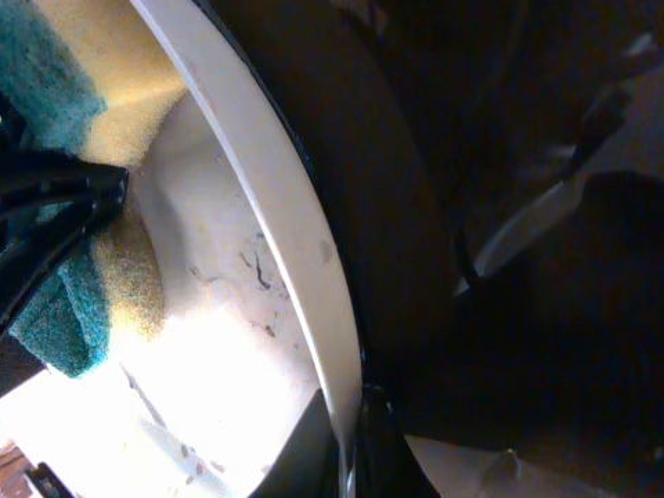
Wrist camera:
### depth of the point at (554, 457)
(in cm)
7.8 cm from the camera.

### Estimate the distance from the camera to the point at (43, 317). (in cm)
Roughly 13.6 cm from the viewpoint.

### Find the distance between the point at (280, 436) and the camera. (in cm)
Roughly 12.1 cm from the viewpoint.

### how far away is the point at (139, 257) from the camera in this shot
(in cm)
The point at (139, 257) sits about 12.8 cm away.

